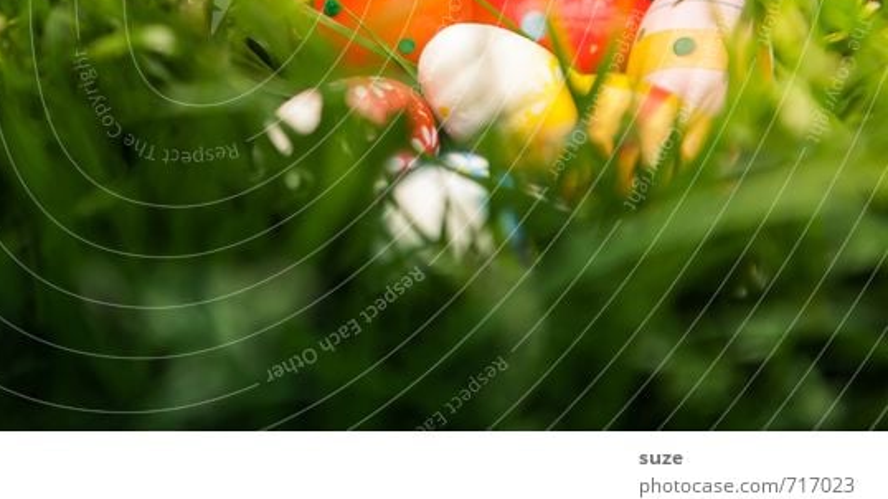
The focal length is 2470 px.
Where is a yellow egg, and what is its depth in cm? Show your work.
Position in the image: (497, 88)
Opposite edges: (425, 48), (571, 128)
Size in the image = √((571 − 425)² + (128 − 48)²) = 166 px
True size ≈ 4.5 cm
Depth = focal length × true size ÷ size in the image = 2470 × 4.5 ÷ 166 = 67.0 cm
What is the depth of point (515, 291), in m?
0.64
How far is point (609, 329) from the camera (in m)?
0.64
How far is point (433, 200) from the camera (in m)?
0.64
